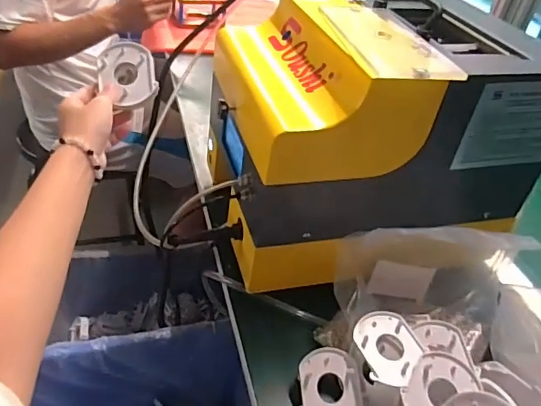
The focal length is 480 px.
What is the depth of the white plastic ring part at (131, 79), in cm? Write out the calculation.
Edge pixels: (125, 40), (125, 110)
Actual span ≈ 7.5 cm
Span in the image = 110 - 40 = 70 px
Distance from the camera = focal length * actual span / span in the image = 480 * 7.5 / 70 = 51.4 cm
